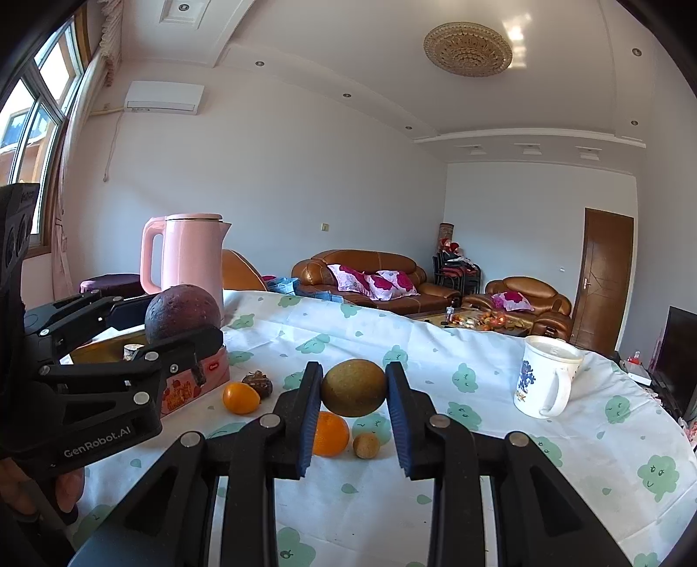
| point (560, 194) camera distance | 295 centimeters |
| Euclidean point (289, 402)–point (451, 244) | 453 centimeters |
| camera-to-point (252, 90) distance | 208 centimeters |
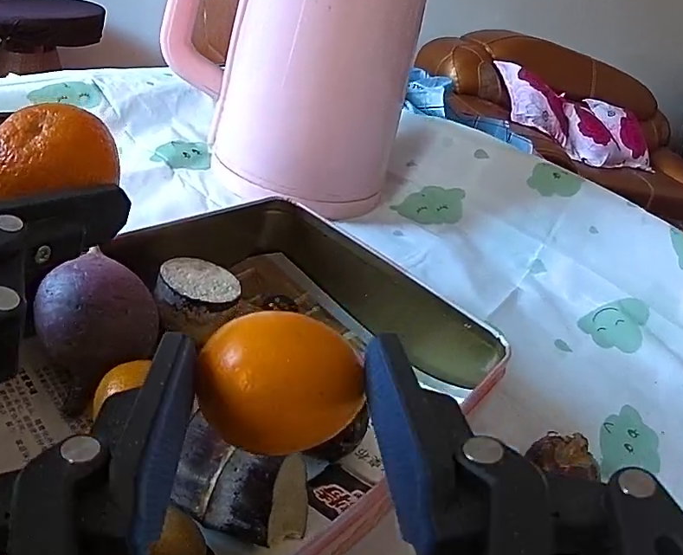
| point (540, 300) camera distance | 36 centimeters |
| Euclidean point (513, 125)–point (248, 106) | 195 centimeters |
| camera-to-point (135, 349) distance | 18 centimeters |
